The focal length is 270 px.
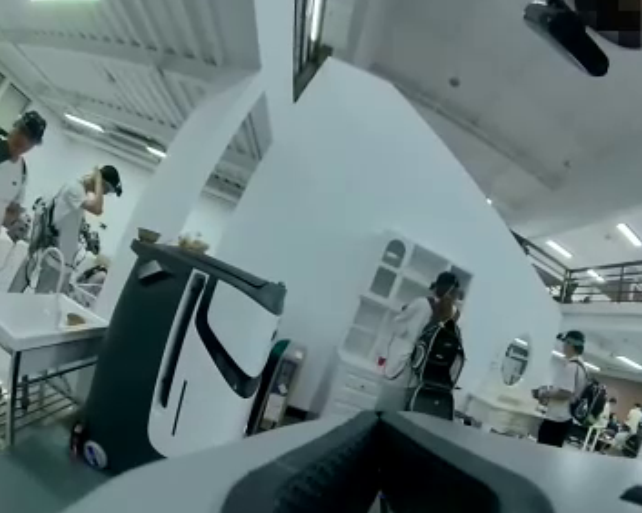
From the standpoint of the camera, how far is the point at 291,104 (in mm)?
2578

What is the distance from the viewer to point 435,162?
263.3 cm

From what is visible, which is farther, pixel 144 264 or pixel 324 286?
pixel 324 286

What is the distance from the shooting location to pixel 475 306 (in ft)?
7.880

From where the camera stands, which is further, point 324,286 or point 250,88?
point 324,286

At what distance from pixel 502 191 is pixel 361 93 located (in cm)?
570.2

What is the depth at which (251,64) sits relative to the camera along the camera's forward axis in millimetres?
1679

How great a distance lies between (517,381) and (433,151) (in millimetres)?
2725

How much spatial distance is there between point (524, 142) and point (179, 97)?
6.315 metres

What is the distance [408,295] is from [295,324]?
39.09 inches

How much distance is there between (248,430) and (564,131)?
6.830 meters

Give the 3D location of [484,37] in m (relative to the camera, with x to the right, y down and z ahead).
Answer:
(2.524, -3.767, 3.387)

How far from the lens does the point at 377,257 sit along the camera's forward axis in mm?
2233

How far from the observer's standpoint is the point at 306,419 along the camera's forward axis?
2133 mm

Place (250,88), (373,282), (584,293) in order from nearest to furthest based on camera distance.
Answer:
(250,88), (373,282), (584,293)

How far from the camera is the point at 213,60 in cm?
210.8

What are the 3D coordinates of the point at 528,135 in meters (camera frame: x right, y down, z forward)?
(4.260, -2.700, 4.544)

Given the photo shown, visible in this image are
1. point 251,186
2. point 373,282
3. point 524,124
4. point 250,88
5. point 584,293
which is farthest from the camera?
point 524,124

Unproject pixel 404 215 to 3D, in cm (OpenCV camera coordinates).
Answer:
(78.0, -39.8, 249.1)

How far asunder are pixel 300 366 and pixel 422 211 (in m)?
1.797

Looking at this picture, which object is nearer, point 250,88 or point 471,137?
point 250,88

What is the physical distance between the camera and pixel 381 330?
7.140 feet

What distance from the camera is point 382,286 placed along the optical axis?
7.263ft
